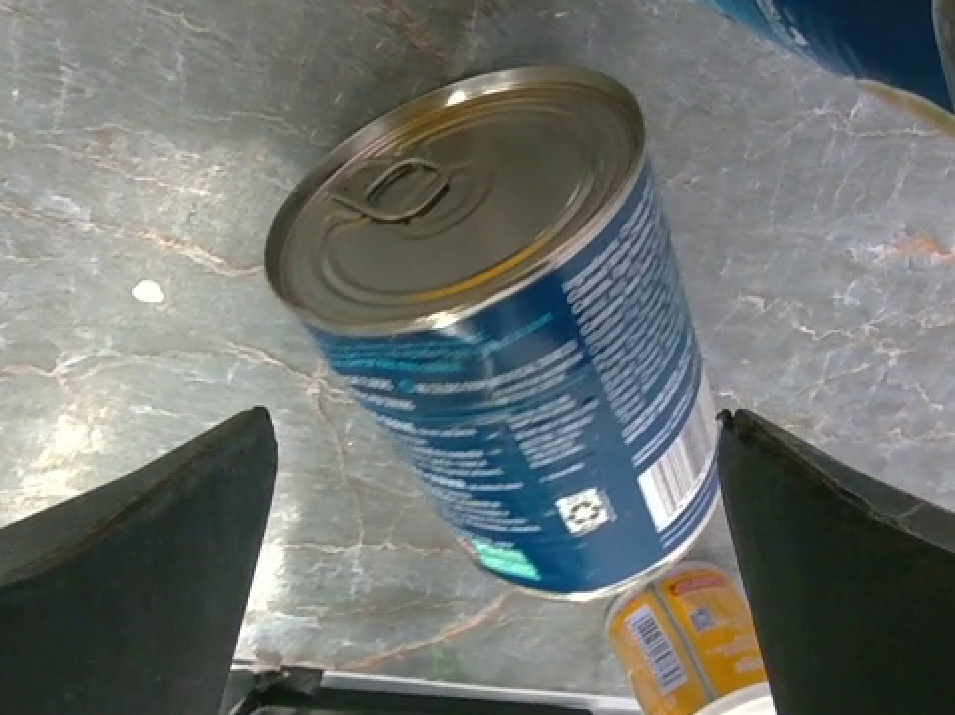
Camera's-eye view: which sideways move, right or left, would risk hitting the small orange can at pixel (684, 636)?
Right.
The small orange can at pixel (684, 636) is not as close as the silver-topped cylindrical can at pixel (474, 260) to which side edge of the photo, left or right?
Left.
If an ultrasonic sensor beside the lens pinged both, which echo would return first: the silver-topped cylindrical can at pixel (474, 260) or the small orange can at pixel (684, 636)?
The silver-topped cylindrical can.
